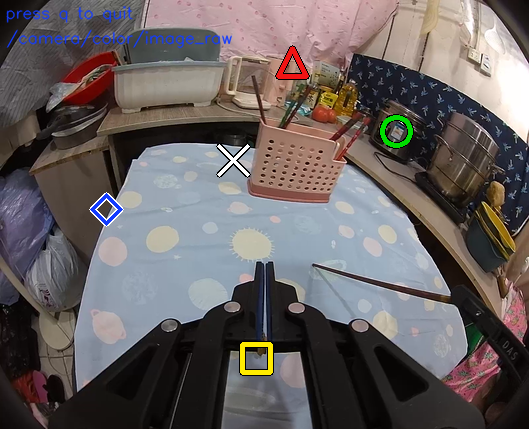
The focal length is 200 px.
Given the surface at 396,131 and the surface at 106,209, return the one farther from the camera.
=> the surface at 396,131
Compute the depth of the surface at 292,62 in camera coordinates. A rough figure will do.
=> 70 cm
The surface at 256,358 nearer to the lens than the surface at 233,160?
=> yes
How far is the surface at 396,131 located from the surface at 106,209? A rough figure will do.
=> 126 cm
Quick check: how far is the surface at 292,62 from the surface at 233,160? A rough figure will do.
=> 59 cm
